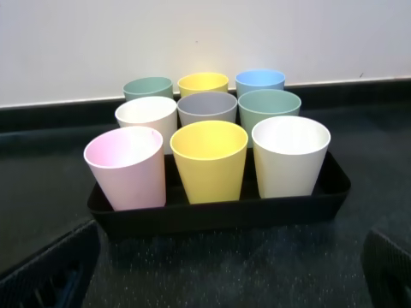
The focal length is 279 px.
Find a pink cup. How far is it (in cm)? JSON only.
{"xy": [126, 167], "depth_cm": 23.7}
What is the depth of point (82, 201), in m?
0.332
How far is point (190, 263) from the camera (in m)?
0.251
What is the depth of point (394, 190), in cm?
31.8
